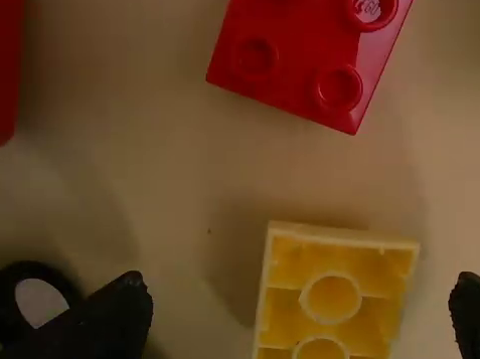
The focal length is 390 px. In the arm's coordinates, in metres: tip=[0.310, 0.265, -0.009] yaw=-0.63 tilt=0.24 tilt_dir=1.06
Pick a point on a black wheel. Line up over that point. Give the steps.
Black wheel: at (38, 300)
Going straight down, the gripper lands at: (298, 294)
Error right in the image ≈ -0.062 m
Error up in the image ≈ 0.000 m
Image right, in the arm's axes = (cos(yaw), sin(yaw)) = (cos(-0.63), sin(-0.63)) = (0.808, -0.589)
Image up, in the arm's axes = (-sin(yaw), cos(yaw)) = (0.589, 0.808)
Move = error right × image right + error up × image up = -0.062 × (0.808, -0.589) + 0.000 × (0.589, 0.808) = (-0.050, 0.037) m
Target = tip + move = (0.310, 0.265) + (-0.050, 0.037) = (0.260, 0.302) m
Distance to move = √((-0.050)² + 0.037²) = 0.062 m
Lined up already (within 0.02 m)? 0.062 ≥ 0.02, so no
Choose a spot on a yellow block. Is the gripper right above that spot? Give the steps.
Yellow block: at (328, 310)
Going straight down, the gripper lands at: (298, 294)
Error right in the image ≈ 0.007 m
Error up in the image ≈ -0.001 m
Image right, in the arm's axes = (cos(yaw), sin(yaw)) = (cos(-0.63), sin(-0.63)) = (0.808, -0.589)
Image up, in the arm's axes = (-sin(yaw), cos(yaw)) = (0.589, 0.808)
Move = error right × image right + error up × image up = 0.007 × (0.808, -0.589) + (-0.001) × (0.589, 0.808) = (0.005, -0.005) m
Target = tip + move = (0.310, 0.265) + (0.005, -0.005) = (0.315, 0.260) m
Distance to move = √(0.005² + (-0.005)²) = 0.007 m
Lined up (within 0.02 m)? 0.007 < 0.02, so yes
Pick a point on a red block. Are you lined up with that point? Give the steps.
Red block: at (328, 1)
Going straight down, the gripper lands at: (298, 294)
Error right in the image ≈ 0.007 m
Error up in the image ≈ 0.066 m
Image right, in the arm's axes = (cos(yaw), sin(yaw)) = (cos(-0.63), sin(-0.63)) = (0.808, -0.589)
Image up, in the arm's axes = (-sin(yaw), cos(yaw)) = (0.589, 0.808)
Move = error right × image right + error up × image up = 0.007 × (0.808, -0.589) + 0.066 × (0.589, 0.808) = (0.045, 0.049) m
Target = tip + move = (0.310, 0.265) + (0.045, 0.049) = (0.355, 0.314) m
Distance to move = √(0.045² + 0.049²) = 0.067 m
Lined up (within 0.02 m)? 0.067 ≥ 0.02, so no
